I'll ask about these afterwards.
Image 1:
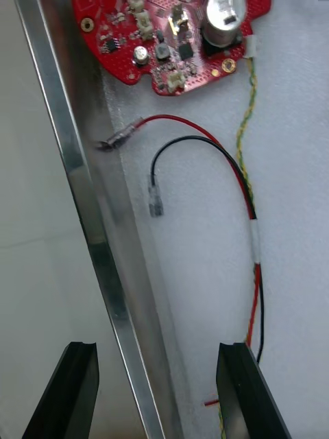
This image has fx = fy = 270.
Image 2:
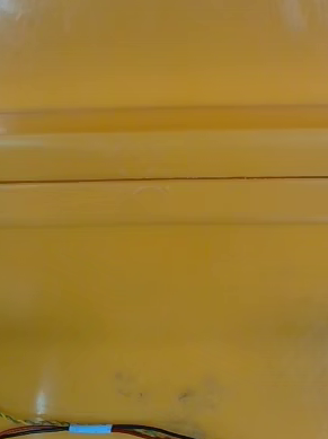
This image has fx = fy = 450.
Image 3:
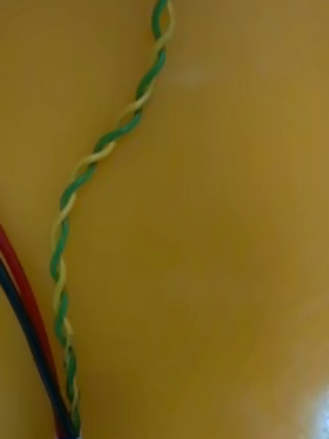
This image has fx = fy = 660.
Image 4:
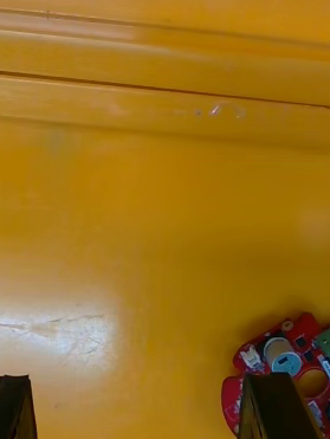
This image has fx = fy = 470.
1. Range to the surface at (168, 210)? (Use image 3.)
10.3 centimeters
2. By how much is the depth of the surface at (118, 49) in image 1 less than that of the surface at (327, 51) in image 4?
8.3 centimeters
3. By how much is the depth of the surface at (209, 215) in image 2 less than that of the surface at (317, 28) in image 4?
6.8 centimeters
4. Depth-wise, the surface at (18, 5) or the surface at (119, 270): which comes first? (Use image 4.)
the surface at (18, 5)
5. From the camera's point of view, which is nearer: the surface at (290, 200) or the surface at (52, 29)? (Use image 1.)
the surface at (52, 29)
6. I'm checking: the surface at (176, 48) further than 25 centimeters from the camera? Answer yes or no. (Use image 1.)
no
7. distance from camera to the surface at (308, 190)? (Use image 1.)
13.8 centimeters
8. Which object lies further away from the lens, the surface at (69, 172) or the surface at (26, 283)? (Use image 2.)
the surface at (26, 283)
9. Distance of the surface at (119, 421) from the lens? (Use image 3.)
10.8 centimeters
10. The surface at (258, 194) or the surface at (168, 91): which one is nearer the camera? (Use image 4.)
the surface at (168, 91)
